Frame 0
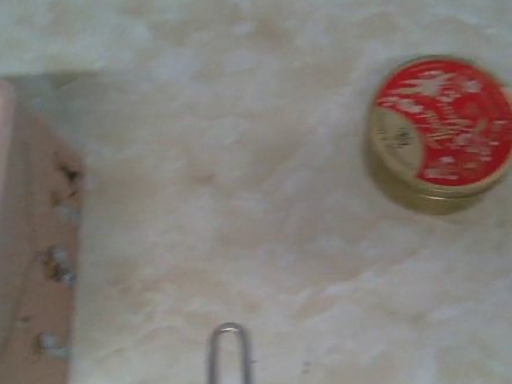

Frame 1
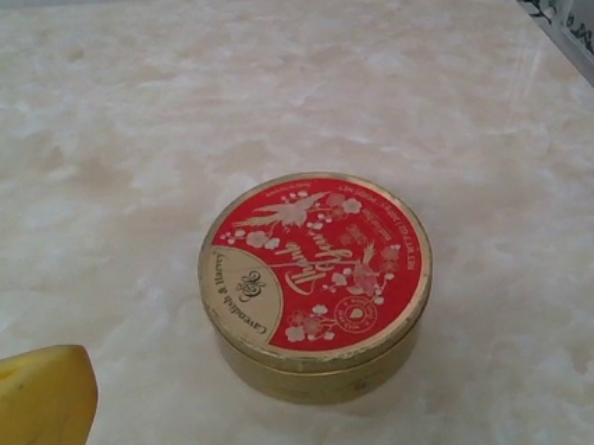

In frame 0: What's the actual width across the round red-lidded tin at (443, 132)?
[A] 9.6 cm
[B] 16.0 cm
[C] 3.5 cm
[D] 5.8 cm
A
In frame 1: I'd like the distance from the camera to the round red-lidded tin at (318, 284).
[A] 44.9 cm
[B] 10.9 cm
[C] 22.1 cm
C
